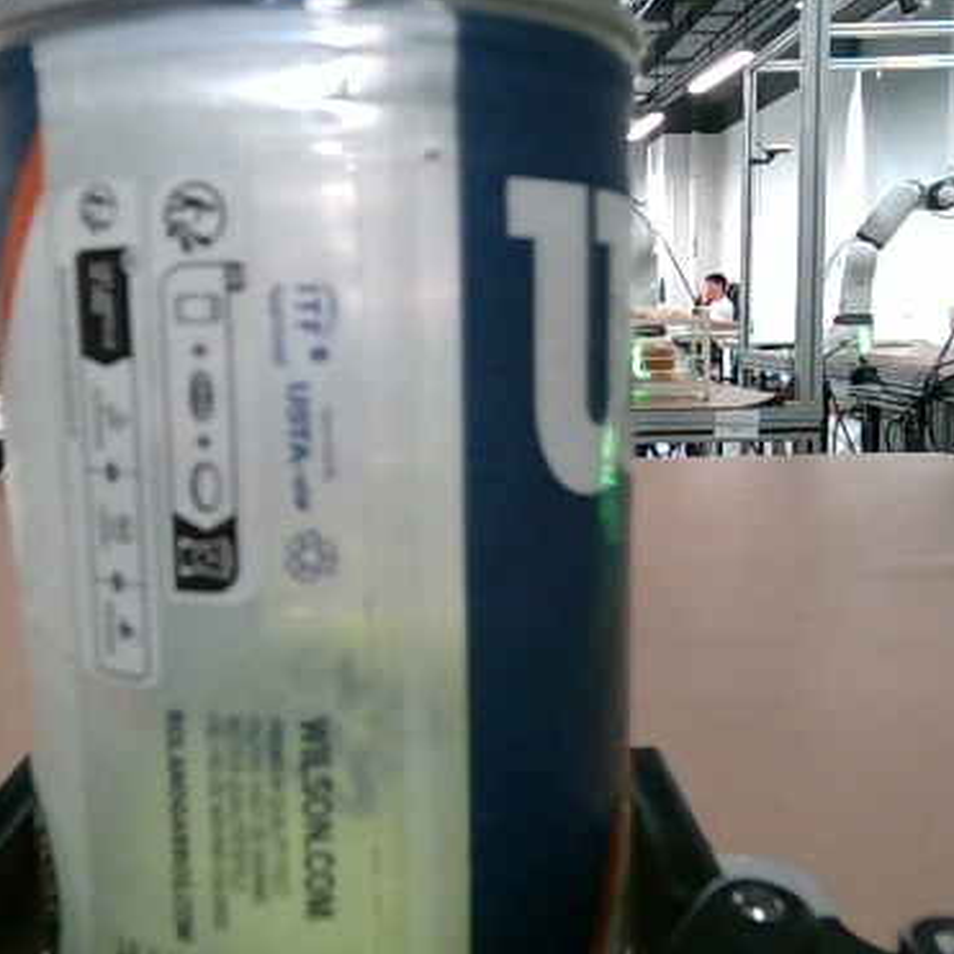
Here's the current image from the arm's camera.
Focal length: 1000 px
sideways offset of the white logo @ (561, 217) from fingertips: 2.6 centimeters right.
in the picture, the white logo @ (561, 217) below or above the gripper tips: Above.
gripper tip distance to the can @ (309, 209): 11.0 centimeters.
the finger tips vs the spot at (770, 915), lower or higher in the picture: Higher.
